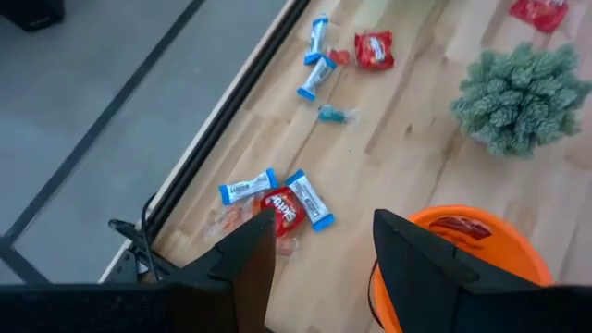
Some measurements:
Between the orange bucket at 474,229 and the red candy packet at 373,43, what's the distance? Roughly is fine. 14 inches
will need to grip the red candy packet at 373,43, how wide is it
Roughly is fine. 2 inches
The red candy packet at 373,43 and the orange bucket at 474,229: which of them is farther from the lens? the red candy packet
